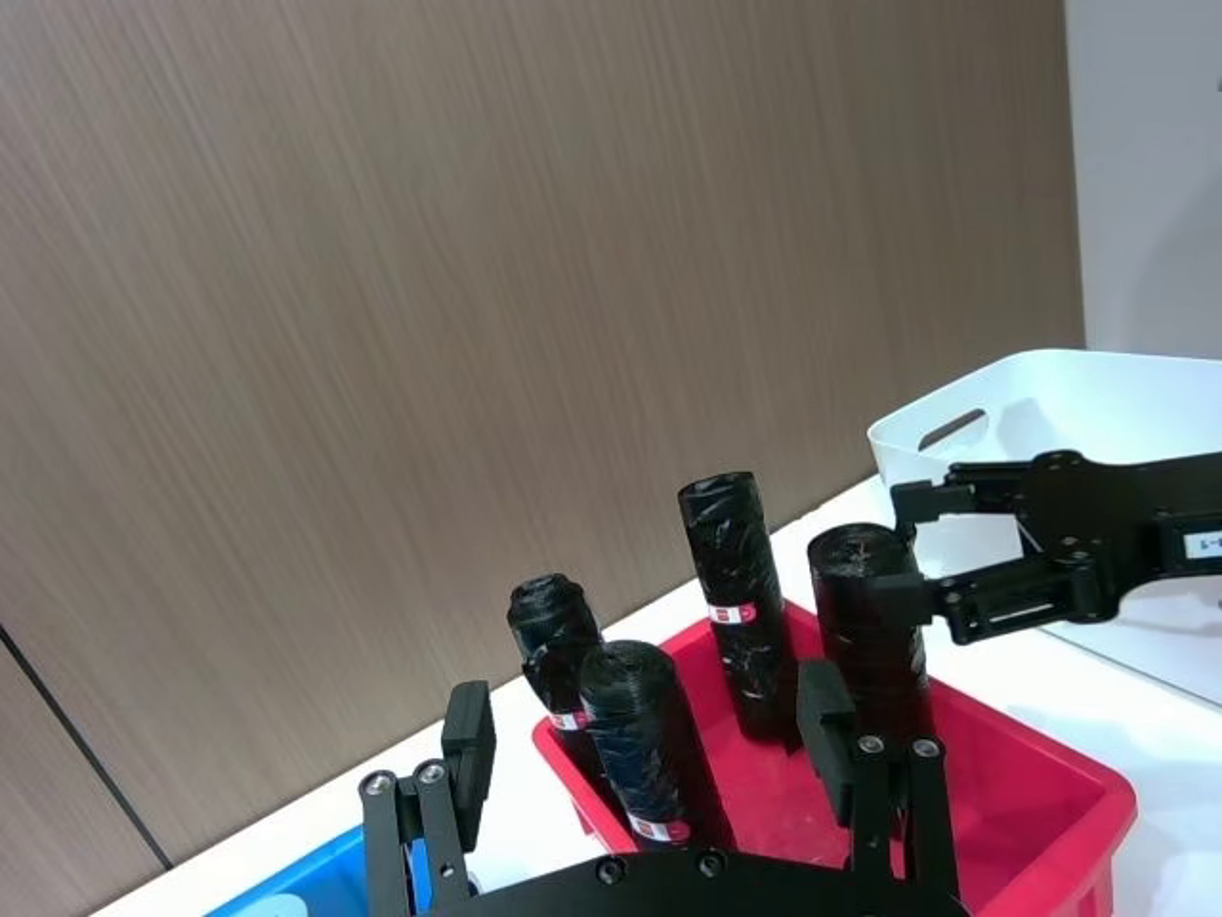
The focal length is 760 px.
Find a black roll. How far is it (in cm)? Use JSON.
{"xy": [642, 726], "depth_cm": 28.7}
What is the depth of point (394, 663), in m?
0.552
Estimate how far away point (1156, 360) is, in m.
0.529
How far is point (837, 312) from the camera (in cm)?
67.8
